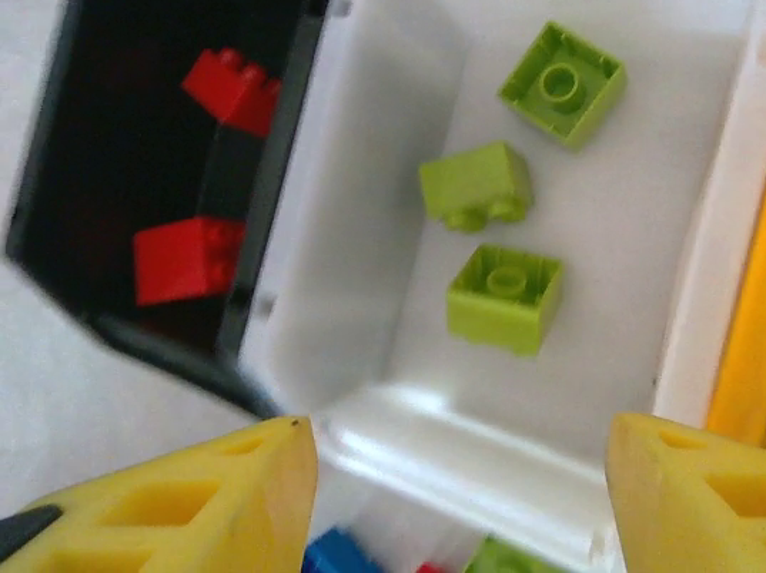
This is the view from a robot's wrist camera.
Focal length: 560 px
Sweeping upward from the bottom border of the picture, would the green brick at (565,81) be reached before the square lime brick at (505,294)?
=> no
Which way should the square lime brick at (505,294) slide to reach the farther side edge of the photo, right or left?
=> left
